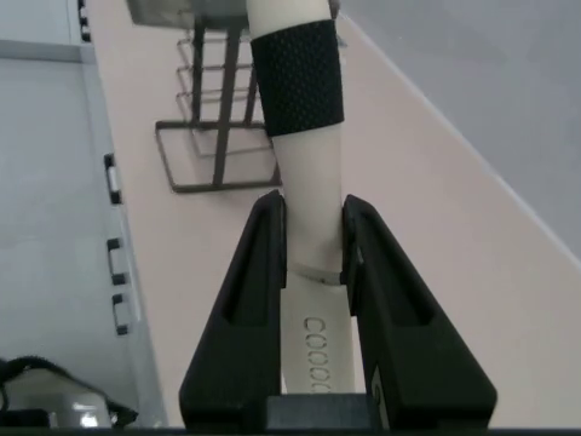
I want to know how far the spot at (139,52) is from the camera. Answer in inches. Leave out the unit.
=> 21.1
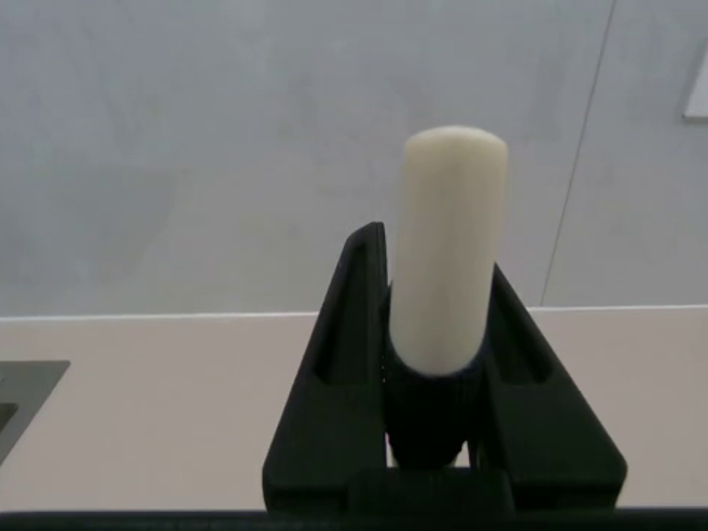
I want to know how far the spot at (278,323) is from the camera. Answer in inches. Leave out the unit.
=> 25.4
